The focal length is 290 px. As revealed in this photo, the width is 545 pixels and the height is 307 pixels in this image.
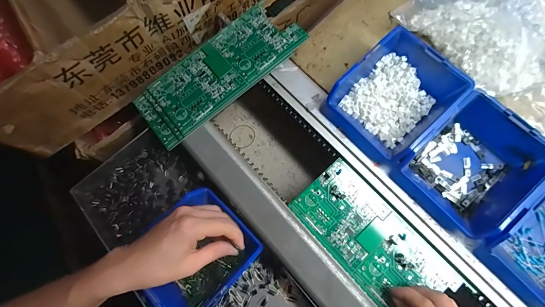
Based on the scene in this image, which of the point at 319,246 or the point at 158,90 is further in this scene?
the point at 158,90

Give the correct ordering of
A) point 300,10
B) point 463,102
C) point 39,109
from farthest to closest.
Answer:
point 300,10 > point 39,109 > point 463,102

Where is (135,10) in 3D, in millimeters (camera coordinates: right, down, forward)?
(-163, -170, 342)

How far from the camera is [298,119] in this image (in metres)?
0.407

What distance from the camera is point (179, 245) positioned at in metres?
0.276

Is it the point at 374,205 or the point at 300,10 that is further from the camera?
the point at 300,10

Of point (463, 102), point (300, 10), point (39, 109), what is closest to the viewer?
point (463, 102)

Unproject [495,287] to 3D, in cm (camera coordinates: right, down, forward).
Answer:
(25.2, 15.1, 32.5)

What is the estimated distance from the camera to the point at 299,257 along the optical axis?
341mm

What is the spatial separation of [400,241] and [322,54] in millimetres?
278

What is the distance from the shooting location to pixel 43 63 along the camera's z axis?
316 mm

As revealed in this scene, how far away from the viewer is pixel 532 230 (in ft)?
1.130

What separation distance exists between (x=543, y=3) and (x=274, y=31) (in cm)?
35.2

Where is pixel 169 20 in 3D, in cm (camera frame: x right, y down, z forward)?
(-13.6, -17.5, 37.7)

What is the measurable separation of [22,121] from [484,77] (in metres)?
0.582

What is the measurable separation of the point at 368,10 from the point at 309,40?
0.320 ft

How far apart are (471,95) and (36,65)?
0.485m

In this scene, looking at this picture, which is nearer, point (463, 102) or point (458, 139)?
point (463, 102)

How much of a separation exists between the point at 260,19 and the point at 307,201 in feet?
0.860

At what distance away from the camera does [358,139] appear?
14.74 inches

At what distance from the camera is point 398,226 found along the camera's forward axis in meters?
0.357

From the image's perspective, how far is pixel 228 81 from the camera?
390mm

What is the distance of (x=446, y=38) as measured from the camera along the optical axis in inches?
15.39
